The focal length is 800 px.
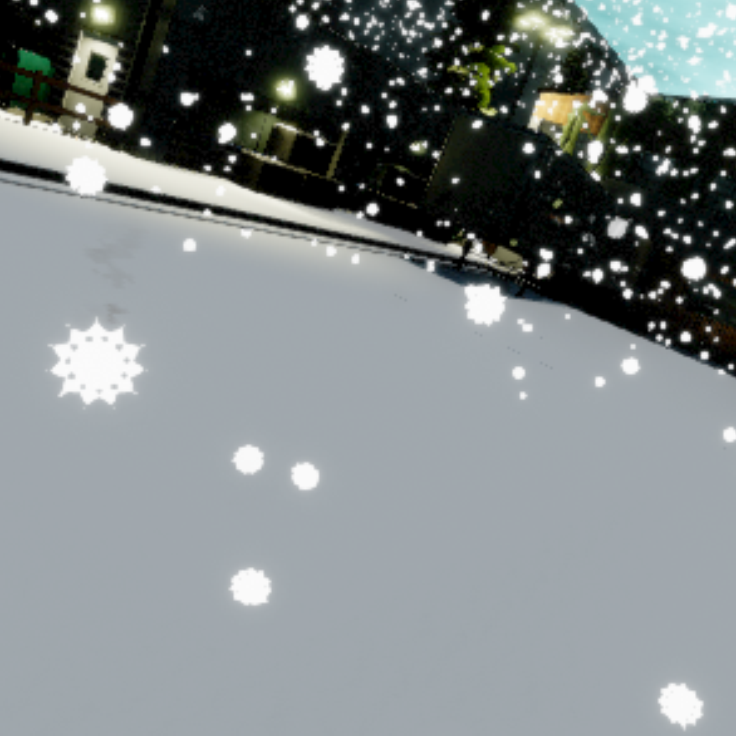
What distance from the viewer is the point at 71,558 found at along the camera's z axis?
3.71 metres

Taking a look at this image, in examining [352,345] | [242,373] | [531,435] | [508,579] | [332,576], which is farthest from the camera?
[352,345]

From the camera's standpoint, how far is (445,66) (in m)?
34.8

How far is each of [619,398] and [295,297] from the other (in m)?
5.65

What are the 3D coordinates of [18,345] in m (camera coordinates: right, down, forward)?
(-2.56, -0.18, 5.97)

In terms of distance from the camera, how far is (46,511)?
402 centimetres

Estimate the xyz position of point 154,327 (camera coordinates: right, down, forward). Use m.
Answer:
(-2.00, -0.39, 7.61)

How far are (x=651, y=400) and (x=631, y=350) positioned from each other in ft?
23.0

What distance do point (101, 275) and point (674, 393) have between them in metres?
11.7

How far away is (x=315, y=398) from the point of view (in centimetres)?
731

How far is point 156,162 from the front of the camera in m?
20.1

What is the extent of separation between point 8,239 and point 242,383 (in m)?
3.69

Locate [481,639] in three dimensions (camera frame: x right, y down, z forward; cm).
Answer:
(61, 144, 429)

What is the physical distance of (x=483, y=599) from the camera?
4.74 metres

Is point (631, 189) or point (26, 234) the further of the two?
point (631, 189)

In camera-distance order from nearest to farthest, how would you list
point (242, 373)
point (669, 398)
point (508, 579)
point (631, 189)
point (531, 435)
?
point (508, 579) < point (242, 373) < point (531, 435) < point (669, 398) < point (631, 189)

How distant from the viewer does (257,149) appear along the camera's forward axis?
2325cm

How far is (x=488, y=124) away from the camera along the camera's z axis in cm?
2063

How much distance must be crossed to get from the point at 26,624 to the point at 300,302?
27.1ft

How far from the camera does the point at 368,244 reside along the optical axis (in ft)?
69.7

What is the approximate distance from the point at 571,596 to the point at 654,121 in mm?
31938

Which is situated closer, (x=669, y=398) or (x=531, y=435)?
(x=531, y=435)

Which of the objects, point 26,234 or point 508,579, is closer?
point 508,579
